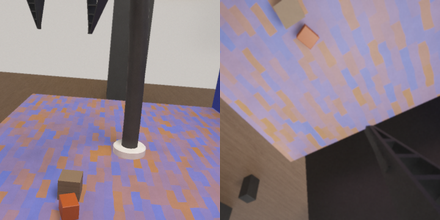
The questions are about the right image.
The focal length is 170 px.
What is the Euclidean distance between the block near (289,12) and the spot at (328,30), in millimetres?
98 mm
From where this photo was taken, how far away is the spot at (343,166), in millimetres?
626 mm
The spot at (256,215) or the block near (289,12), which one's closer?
the block near (289,12)
